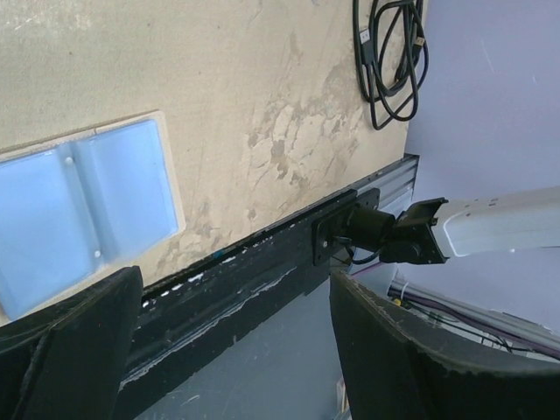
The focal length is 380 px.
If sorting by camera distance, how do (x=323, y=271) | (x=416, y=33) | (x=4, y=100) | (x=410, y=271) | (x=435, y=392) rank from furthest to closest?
(x=410, y=271) → (x=416, y=33) → (x=323, y=271) → (x=4, y=100) → (x=435, y=392)

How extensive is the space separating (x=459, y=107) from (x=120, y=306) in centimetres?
75.1

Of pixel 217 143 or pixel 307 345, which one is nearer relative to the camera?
pixel 217 143

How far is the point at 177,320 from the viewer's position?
35.3cm

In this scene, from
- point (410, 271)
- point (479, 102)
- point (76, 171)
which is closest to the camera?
point (76, 171)

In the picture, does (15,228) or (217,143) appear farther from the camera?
(217,143)

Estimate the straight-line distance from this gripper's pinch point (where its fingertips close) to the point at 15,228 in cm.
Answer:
15.9

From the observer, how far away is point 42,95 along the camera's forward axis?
0.213 meters

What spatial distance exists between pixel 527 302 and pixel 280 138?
64.1 cm

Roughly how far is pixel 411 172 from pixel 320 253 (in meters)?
0.368

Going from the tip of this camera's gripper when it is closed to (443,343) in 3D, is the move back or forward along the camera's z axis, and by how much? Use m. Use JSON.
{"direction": "back", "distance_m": 0.068}

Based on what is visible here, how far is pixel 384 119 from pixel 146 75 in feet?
1.461

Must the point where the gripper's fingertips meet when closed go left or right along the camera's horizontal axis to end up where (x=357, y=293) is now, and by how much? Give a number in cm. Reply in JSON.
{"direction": "right", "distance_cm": 4.1}

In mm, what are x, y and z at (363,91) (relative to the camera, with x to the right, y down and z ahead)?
(115, -165, 532)

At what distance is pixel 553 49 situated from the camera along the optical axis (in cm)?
61.8

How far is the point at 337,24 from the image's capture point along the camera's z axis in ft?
1.464

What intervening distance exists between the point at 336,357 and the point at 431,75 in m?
0.566

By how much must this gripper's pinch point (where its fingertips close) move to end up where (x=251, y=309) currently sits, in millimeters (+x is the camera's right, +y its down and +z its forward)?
(-16, 92, 295)

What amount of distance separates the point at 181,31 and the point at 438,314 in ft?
2.608

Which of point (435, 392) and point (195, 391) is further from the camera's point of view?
point (195, 391)

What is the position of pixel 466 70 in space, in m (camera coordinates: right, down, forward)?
(0.335, -0.251, 0.697)

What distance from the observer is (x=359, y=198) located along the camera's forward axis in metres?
0.608

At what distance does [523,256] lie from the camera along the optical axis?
732 mm

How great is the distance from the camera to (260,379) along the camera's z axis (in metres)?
0.507

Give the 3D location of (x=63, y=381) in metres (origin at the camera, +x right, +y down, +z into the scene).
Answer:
(-0.049, 0.039, 0.081)

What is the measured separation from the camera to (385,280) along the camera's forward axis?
0.845 m

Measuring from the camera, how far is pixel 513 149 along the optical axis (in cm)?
69.2
